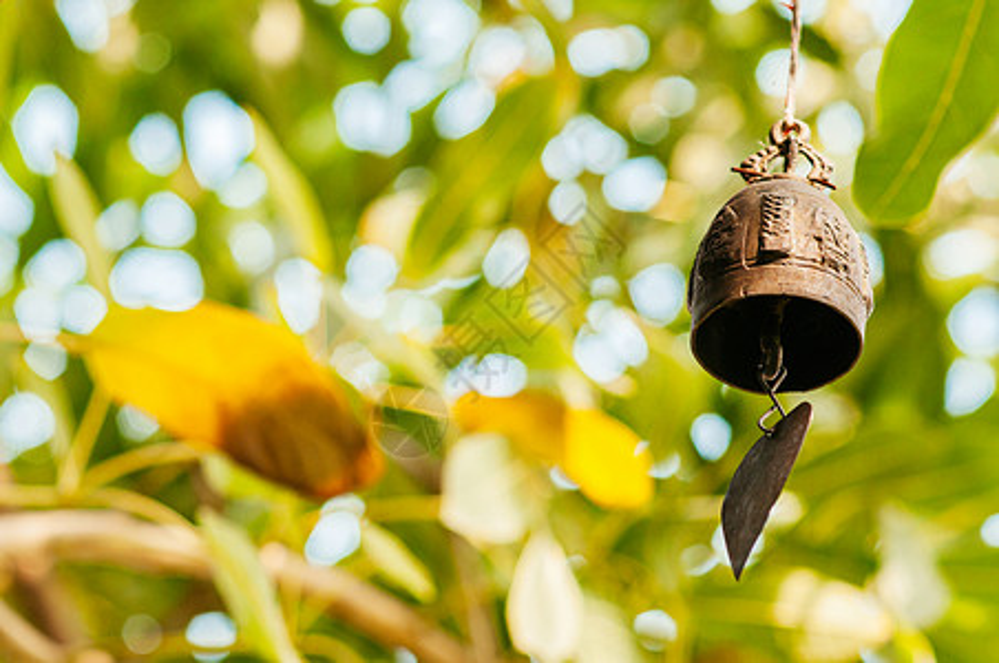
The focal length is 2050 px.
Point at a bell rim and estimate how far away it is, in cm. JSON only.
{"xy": [794, 292], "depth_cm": 56.1}
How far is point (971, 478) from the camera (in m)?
0.845
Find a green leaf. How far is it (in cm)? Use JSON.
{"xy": [482, 173], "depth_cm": 82.0}
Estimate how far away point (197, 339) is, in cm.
67.7
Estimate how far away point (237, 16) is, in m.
0.927
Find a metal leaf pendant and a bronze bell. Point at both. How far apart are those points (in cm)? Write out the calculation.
Metal leaf pendant: at (761, 485), depth ≈ 54.1 cm
Bronze bell: at (781, 277), depth ≈ 56.2 cm
Difference across the image ≈ 5.6 cm
Depth difference = 56.2 - 54.1 = 2.1 cm
Straight-line distance = sqrt(difference across the image^2 + depth difference^2) = sqrt(5.6^2 + 2.1^2) = 6.0 cm
